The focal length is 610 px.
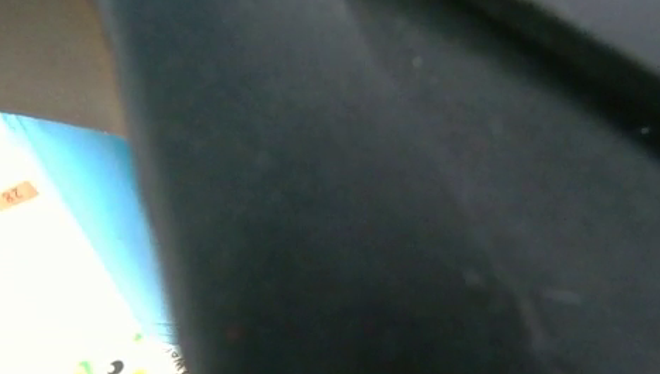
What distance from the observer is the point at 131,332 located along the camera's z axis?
29.9 cm

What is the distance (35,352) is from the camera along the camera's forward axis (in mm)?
301

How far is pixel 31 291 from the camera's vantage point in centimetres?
32.8

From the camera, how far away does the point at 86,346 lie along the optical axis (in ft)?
0.979
